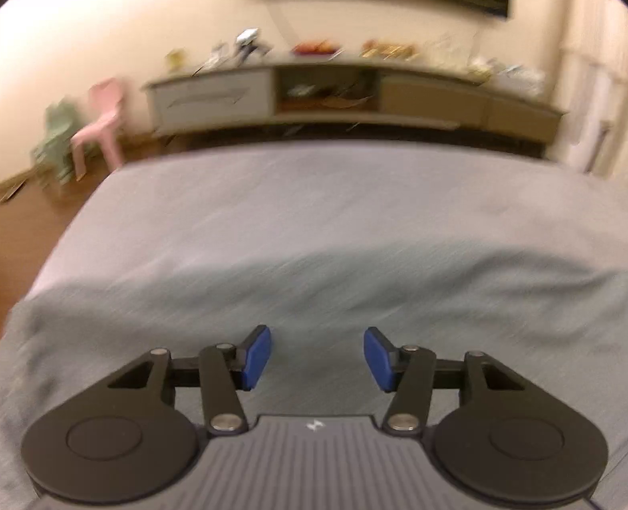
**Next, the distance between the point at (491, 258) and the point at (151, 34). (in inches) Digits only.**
74.2

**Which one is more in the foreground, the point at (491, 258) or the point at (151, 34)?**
point at (491, 258)

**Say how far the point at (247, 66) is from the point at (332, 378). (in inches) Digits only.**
52.5

